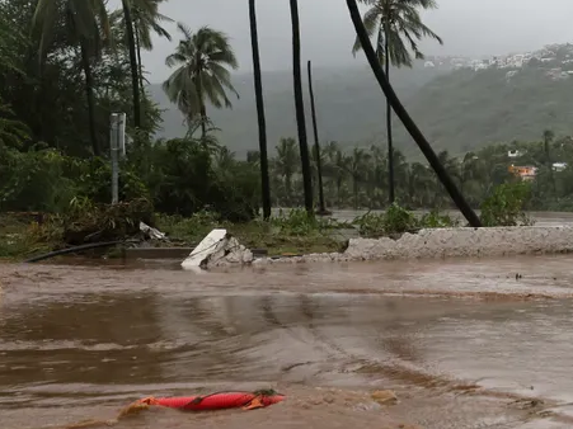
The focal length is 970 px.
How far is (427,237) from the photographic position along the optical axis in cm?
2037

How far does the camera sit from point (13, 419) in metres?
5.40

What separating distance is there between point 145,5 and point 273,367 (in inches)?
1232

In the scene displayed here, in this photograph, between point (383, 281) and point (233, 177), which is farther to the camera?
point (233, 177)

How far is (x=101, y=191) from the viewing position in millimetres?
25578

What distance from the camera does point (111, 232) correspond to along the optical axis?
21.2 m

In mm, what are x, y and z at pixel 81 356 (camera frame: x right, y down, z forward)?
(-1574, 1114, 7793)

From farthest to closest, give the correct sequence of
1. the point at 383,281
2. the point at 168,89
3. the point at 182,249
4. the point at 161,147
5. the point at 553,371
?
the point at 168,89, the point at 161,147, the point at 182,249, the point at 383,281, the point at 553,371

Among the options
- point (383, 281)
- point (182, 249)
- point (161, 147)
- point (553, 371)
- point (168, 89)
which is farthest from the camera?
point (168, 89)

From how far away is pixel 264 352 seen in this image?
767 cm

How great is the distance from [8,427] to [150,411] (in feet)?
2.33

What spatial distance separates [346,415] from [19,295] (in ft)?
28.8

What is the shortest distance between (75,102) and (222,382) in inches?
1422

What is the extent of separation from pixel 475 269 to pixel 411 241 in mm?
2976

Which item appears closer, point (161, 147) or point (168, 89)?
point (161, 147)

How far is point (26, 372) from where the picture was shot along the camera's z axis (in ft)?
23.0

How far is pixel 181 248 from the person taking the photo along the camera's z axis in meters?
20.7

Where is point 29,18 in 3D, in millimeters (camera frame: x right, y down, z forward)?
(-9907, -7651, 40076)

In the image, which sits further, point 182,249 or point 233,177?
point 233,177

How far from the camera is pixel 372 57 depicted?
2246 cm

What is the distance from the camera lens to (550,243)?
2159 centimetres

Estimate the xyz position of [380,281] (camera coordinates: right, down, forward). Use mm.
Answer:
(1451, 1026, 14758)

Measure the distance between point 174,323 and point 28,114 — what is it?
1251 inches
